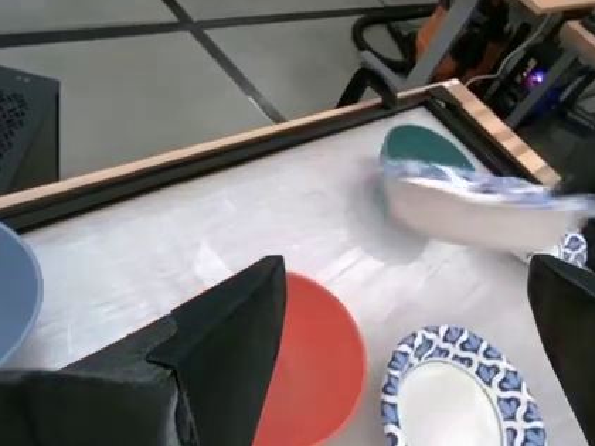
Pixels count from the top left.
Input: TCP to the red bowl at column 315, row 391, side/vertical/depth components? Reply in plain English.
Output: 5.6 centimetres to the left, 24.8 centimetres down and 23.0 centimetres forward in the gripper frame.
